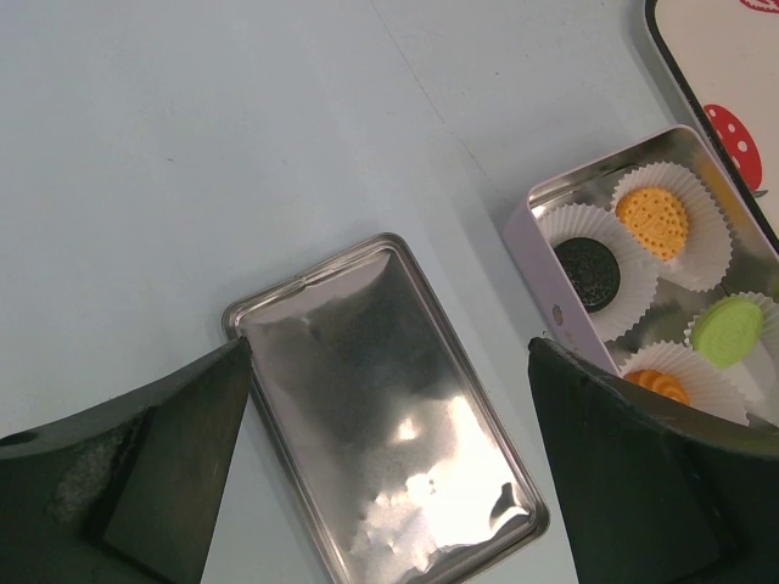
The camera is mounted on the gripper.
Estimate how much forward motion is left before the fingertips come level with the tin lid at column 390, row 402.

Estimated 47 millimeters.

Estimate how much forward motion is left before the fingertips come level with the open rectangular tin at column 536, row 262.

Estimated 107 millimeters.

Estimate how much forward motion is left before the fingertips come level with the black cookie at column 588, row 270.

Estimated 112 millimeters.

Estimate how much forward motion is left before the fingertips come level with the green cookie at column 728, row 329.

Estimated 77 millimeters.

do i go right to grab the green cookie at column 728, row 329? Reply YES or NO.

YES.

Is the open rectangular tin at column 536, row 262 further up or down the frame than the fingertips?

The open rectangular tin at column 536, row 262 is further up in the frame.

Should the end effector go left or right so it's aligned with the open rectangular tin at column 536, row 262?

Right, that's it.

